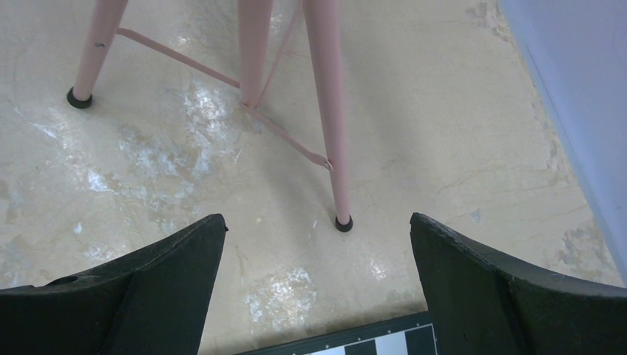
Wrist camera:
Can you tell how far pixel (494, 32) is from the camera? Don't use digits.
forty-five centimetres
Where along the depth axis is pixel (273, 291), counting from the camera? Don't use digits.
thirty-five centimetres
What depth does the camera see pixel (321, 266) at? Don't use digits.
thirty-six centimetres
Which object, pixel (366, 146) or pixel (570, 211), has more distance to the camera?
pixel (570, 211)
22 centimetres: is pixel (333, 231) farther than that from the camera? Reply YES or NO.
YES
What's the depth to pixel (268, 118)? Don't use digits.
thirty-six centimetres
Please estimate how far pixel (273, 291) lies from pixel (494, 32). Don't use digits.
forty-five centimetres
